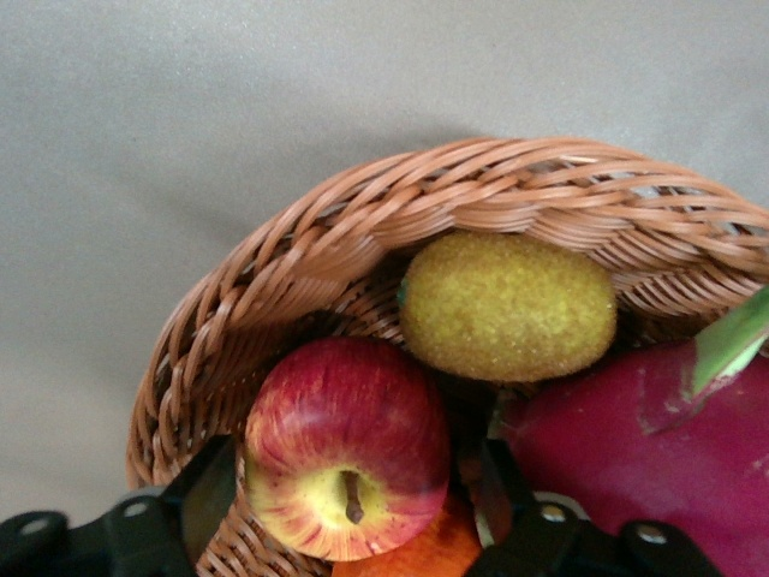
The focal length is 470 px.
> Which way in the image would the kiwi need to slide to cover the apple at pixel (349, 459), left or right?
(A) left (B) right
A
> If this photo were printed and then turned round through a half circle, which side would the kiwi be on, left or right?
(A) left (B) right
A
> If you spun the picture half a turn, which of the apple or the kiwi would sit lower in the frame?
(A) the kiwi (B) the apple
A
